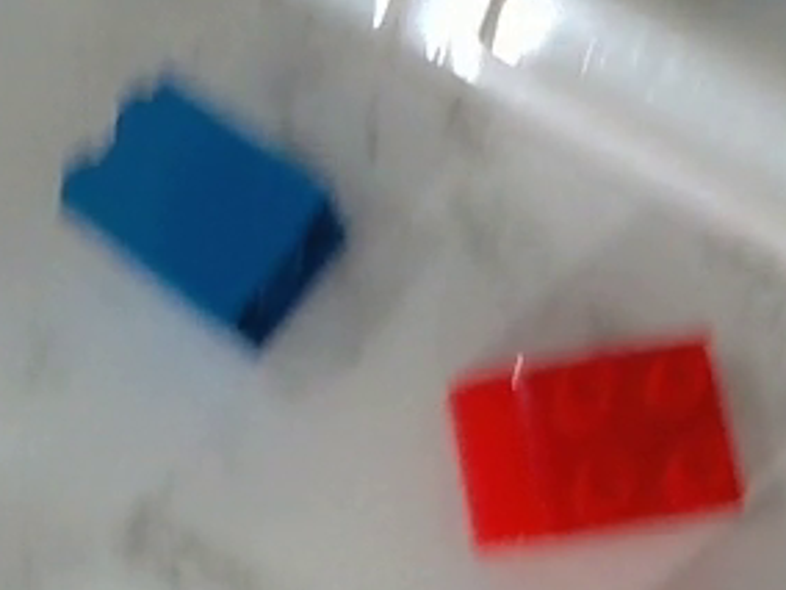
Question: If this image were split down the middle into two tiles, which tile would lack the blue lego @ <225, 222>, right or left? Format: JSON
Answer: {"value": "right"}

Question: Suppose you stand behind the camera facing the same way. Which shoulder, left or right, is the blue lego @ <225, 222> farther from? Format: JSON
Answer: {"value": "right"}

